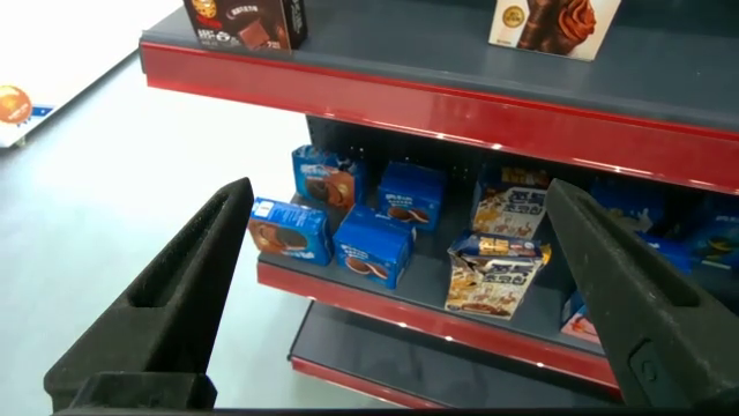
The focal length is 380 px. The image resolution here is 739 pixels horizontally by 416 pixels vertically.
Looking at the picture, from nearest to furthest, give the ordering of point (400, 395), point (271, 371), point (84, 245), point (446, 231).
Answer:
point (446, 231) < point (400, 395) < point (271, 371) < point (84, 245)

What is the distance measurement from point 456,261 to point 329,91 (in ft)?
0.953

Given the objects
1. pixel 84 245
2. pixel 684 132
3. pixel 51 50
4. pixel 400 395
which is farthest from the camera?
pixel 51 50

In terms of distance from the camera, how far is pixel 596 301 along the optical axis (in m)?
0.101

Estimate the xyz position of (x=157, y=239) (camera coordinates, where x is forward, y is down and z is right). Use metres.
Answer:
(1.457, 0.106, -0.832)

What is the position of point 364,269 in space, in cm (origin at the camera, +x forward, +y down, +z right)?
(61.8, 9.4, -1.0)

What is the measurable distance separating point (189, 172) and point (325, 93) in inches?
60.55

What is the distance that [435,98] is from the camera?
0.290m

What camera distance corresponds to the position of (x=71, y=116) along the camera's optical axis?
6.268ft

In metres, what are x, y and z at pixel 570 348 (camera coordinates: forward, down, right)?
(0.562, 0.205, 0.302)

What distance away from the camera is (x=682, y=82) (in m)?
0.281

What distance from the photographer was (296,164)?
711 mm

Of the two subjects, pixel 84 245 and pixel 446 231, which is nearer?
pixel 446 231

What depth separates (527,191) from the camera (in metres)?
0.560

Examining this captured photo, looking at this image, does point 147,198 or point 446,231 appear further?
point 147,198

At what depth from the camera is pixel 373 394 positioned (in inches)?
37.98

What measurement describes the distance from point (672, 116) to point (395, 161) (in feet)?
1.734

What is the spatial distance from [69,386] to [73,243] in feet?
5.907

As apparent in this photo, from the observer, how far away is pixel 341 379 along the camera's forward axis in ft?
3.213

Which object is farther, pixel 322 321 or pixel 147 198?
pixel 147 198

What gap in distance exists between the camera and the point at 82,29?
2.109 metres

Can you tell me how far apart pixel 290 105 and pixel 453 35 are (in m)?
0.157

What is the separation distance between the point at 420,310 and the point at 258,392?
707mm
